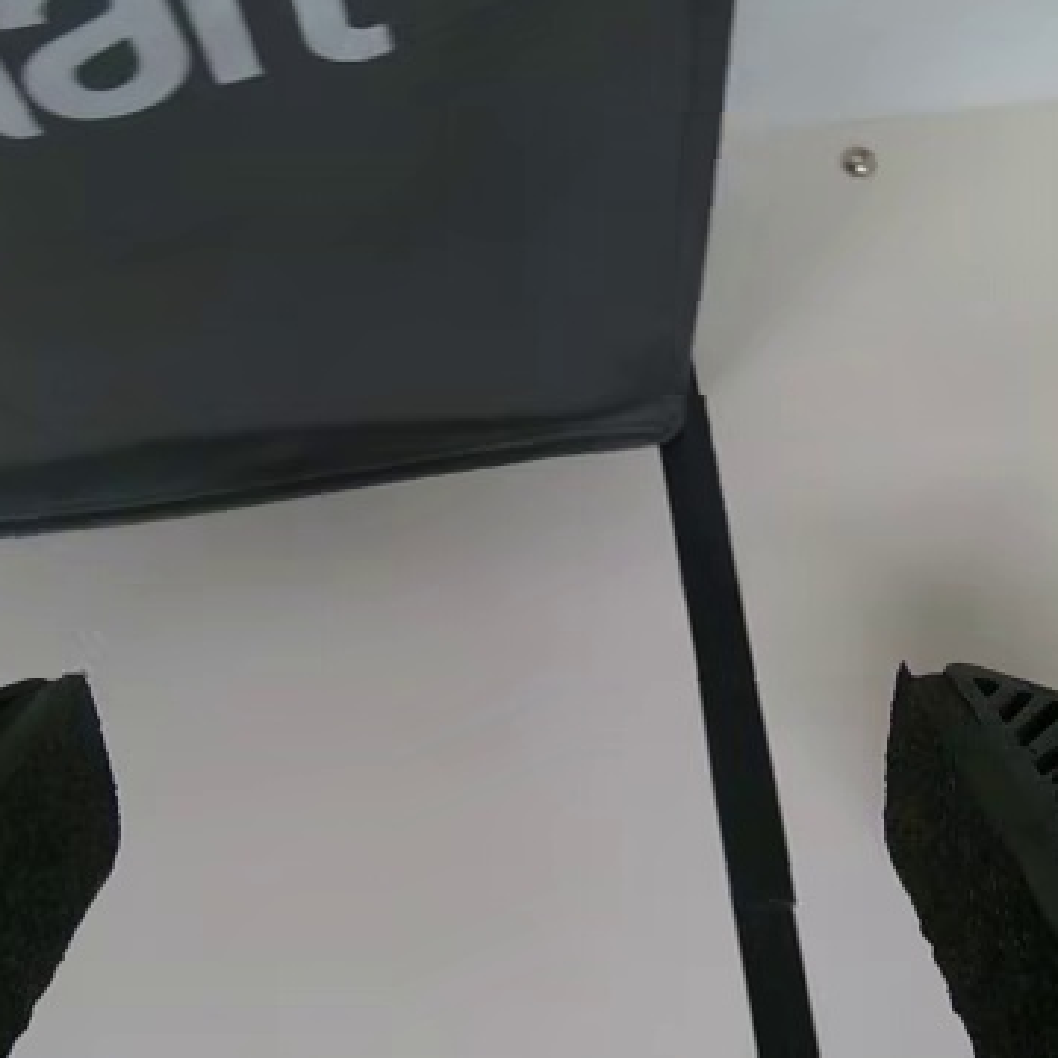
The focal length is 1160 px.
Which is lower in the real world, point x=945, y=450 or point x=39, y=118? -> point x=945, y=450
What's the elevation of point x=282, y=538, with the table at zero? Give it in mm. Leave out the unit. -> 0
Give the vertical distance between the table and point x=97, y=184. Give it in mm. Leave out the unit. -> 163
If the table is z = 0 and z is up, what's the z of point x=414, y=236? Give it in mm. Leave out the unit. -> 126
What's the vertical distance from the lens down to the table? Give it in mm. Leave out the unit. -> 361
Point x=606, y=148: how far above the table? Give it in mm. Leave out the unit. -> 144
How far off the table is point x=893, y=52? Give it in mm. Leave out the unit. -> 32
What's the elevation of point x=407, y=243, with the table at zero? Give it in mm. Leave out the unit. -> 124
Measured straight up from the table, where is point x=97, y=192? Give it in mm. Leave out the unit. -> 161
